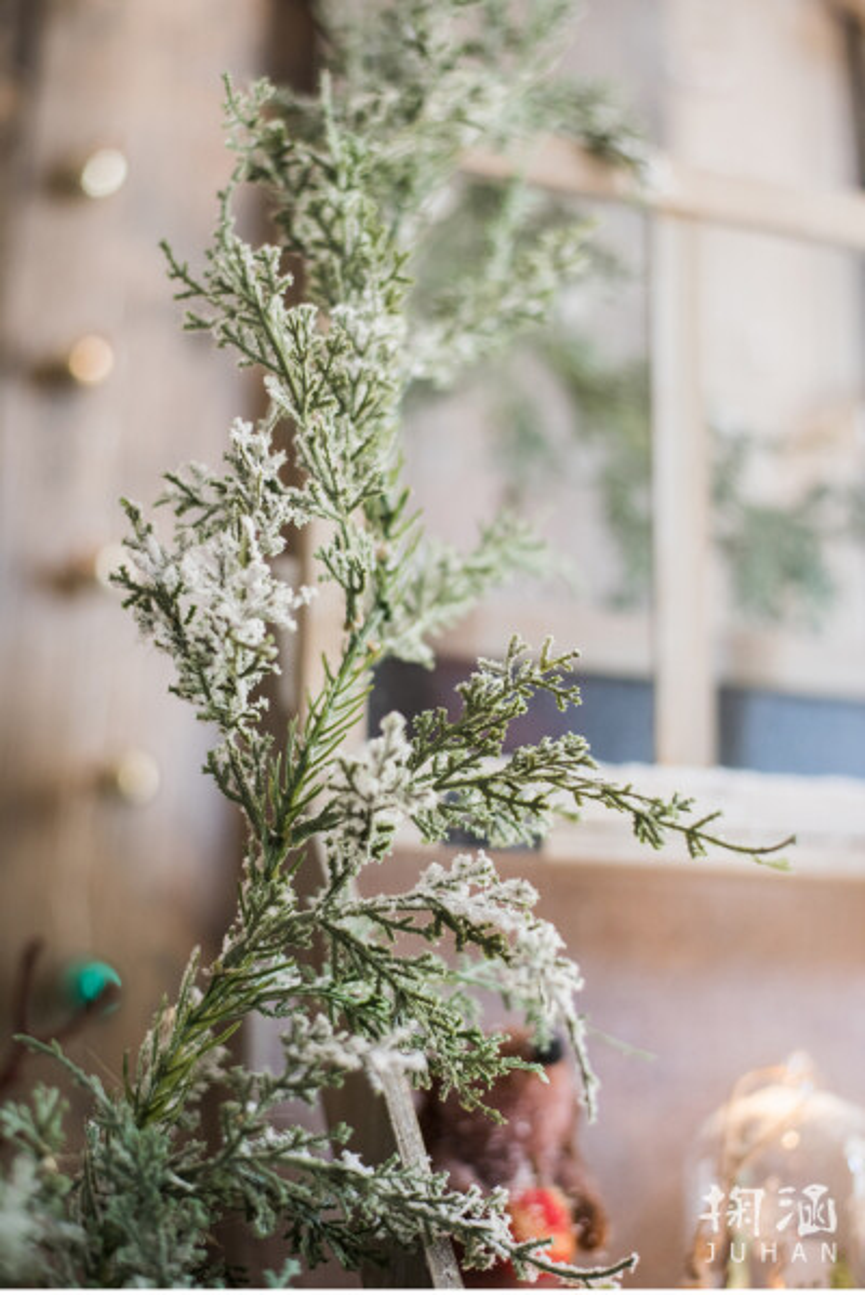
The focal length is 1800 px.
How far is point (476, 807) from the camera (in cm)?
76.3
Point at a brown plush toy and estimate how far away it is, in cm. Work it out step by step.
Pixel: (524, 1153)
Edges: (502, 1045), (574, 1261)
Span in the image = √((574 − 502)² + (1261 − 1045)²) = 228 px
Actual span ≈ 11.0 cm
Depth = focal length × actual span / span in the image = 1800 × 11.0 / 228 = 86.8 cm
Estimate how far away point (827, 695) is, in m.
1.19
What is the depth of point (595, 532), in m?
1.17
